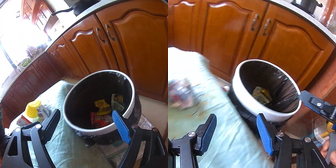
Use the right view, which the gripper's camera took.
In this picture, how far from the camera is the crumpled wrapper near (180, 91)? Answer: 13.5cm.
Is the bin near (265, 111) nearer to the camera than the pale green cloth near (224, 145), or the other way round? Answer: The pale green cloth.
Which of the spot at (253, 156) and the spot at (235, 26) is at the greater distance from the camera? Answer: The spot at (235, 26).
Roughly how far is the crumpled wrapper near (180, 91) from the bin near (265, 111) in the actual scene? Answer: 16.5cm.
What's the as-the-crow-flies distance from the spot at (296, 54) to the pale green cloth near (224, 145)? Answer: 58.1cm.
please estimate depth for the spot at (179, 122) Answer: 12.7cm.
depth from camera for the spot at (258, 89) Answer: 38.6cm.
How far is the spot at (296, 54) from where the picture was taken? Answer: 53.3cm.
